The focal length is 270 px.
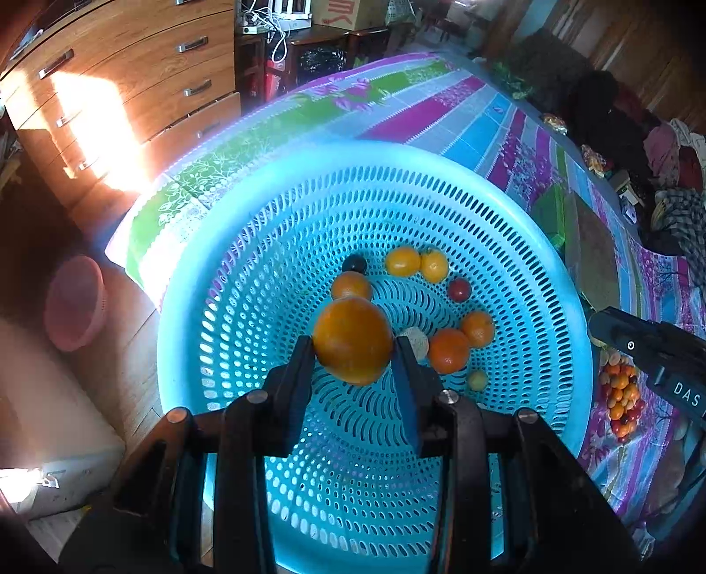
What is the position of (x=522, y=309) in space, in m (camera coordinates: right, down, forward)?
(0.194, 0.032, 0.256)

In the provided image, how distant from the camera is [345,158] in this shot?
0.209 metres

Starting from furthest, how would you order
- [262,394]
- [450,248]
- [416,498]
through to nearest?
[450,248] → [416,498] → [262,394]

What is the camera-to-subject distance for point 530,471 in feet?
0.142

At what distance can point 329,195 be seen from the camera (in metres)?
0.228

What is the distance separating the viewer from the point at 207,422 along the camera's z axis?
0.069 m

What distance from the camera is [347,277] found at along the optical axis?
0.243 metres

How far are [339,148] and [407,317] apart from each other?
176mm

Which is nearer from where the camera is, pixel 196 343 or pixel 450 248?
pixel 196 343

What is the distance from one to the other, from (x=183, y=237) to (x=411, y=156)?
9.84 inches

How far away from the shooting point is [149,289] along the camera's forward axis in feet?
0.827

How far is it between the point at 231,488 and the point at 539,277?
0.307 meters

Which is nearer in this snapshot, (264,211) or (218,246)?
(218,246)

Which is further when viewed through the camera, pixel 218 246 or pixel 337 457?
pixel 337 457

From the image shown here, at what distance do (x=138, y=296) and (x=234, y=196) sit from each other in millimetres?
881

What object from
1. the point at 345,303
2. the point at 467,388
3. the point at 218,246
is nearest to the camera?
the point at 345,303

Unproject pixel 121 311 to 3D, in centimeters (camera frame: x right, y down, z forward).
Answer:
(-79.7, 10.7, 69.9)

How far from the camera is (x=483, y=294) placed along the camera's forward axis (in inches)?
11.47

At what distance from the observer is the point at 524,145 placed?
55.7 cm

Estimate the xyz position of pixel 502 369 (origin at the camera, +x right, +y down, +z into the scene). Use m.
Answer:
(0.174, 0.100, 0.259)

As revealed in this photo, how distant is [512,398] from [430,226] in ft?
0.692

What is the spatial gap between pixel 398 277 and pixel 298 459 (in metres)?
0.206

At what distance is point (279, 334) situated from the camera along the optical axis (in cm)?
23.4
